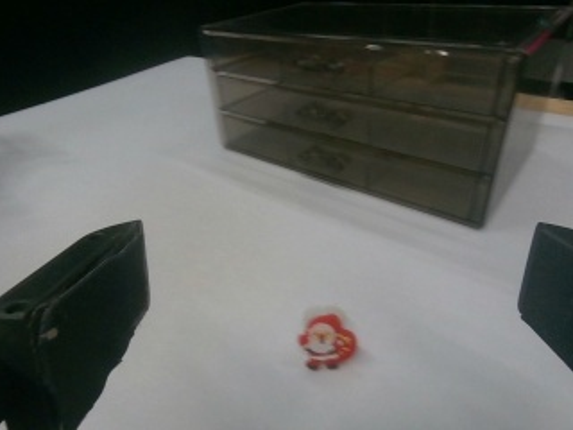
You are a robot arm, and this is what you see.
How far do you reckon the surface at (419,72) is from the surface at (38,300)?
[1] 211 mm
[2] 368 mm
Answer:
1
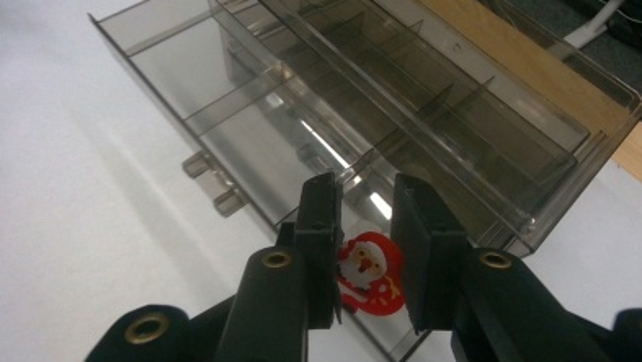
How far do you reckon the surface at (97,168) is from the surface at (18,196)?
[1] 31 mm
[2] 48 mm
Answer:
2
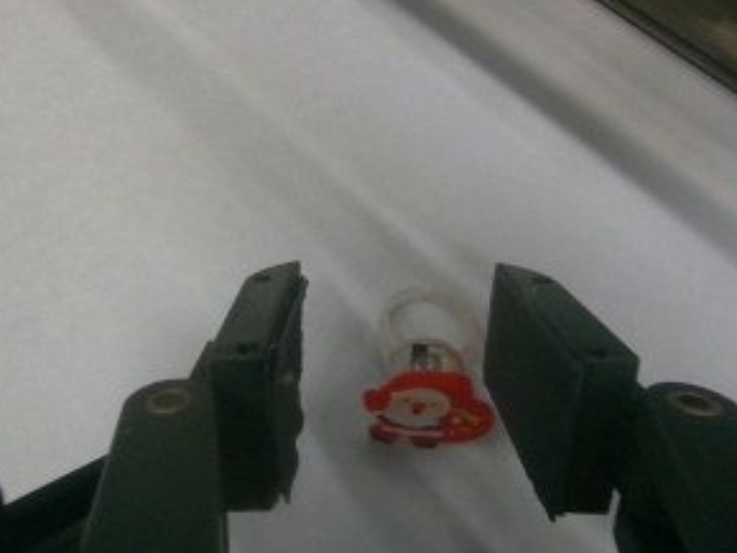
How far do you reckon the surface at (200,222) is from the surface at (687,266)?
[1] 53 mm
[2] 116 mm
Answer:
2
